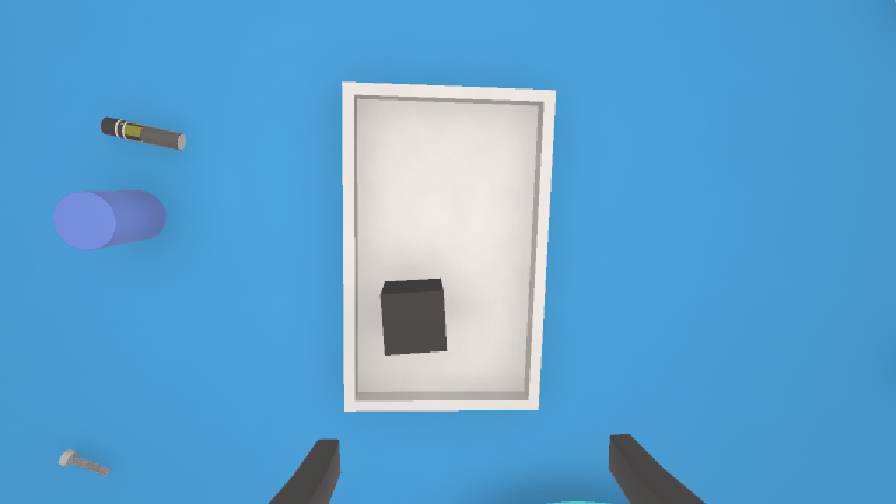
> How far are you from the tray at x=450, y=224? Measure from the fingertips.
A. 6.6in
B. 4.1in
A.
> Must the jaws be moved left so they line up with the battery?
A. Yes
B. No
A.
> camera image wise should i go up or down to be aiming at the bolt
A. down
B. up
A.
> How far does the camera sit from the bolt?
A. 26.7in
B. 17.8in
C. 11.9in
C.
> camera image wise should i go up or down to be aiming at the battery
A. up
B. down
A.
> Does the cylinder lie left or right of the jaws?
A. right
B. left
B.
